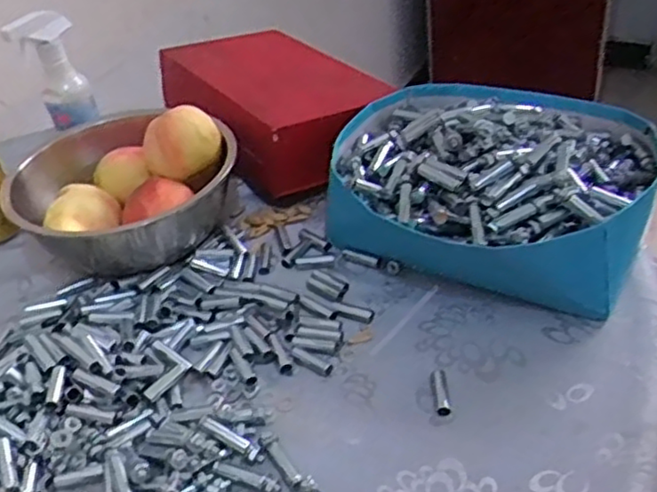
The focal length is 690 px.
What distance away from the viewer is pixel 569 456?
488 millimetres

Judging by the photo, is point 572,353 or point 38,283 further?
point 38,283

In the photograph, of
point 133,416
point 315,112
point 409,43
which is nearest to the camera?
point 133,416

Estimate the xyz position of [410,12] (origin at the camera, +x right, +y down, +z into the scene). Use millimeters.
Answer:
(267, -762, 2262)

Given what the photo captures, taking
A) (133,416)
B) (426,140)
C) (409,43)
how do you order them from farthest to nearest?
(409,43)
(426,140)
(133,416)

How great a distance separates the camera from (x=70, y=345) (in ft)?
1.886

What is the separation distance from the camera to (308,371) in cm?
58.3

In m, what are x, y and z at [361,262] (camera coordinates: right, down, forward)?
(0.033, 0.016, 0.683)

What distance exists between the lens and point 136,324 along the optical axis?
0.618 m

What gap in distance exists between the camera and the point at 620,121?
694 mm

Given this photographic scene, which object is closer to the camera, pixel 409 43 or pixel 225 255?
pixel 225 255

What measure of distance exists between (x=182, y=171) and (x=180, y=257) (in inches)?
3.45

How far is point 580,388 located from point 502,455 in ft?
0.296

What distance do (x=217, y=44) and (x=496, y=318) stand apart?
0.516 meters

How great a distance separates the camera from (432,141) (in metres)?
0.662

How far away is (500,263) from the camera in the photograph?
0.575m

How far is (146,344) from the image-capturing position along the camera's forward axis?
2.006ft

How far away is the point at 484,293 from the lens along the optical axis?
2.032 ft

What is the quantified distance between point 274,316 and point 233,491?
176 mm

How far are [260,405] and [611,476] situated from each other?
0.873 feet

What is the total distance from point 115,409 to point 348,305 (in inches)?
8.72

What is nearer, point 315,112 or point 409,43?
point 315,112

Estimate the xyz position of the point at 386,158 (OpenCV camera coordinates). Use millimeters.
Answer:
(55, -84, 660)
